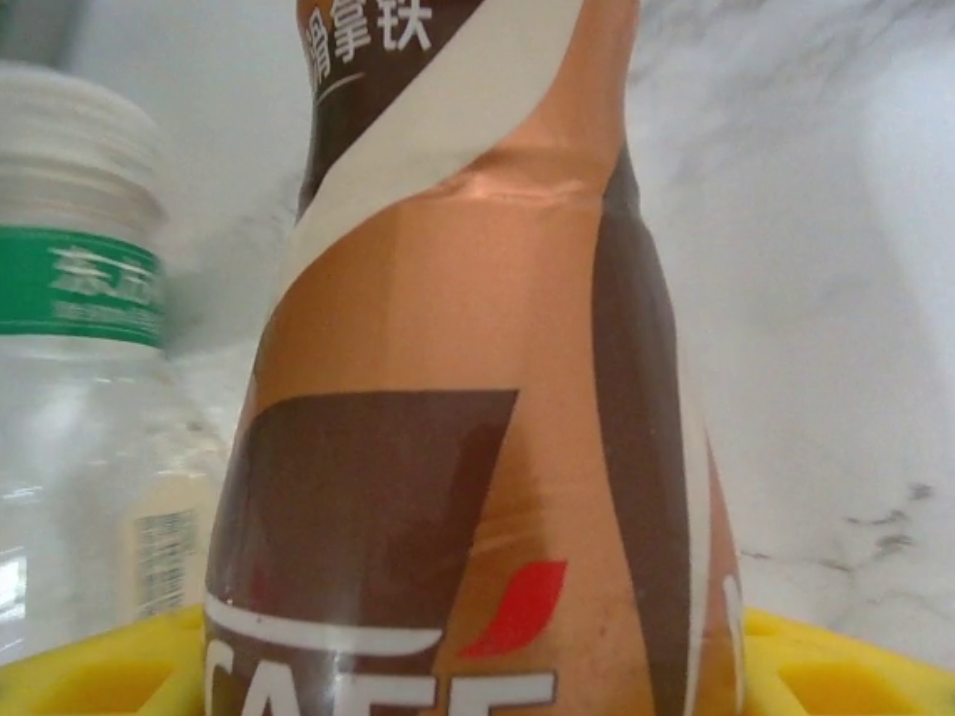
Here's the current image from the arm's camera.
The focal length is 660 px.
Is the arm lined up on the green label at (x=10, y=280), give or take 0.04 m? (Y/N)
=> N.
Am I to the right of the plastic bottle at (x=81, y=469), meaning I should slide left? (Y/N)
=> Y.
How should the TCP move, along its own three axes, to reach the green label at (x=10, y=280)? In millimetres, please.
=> Left: 77 mm, up: 41 mm, forward: 34 mm.
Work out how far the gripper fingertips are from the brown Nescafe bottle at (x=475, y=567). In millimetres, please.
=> 43 mm.
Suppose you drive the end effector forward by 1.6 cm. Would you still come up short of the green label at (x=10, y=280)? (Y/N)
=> Y.
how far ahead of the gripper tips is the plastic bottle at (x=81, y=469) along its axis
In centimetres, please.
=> 2 cm.
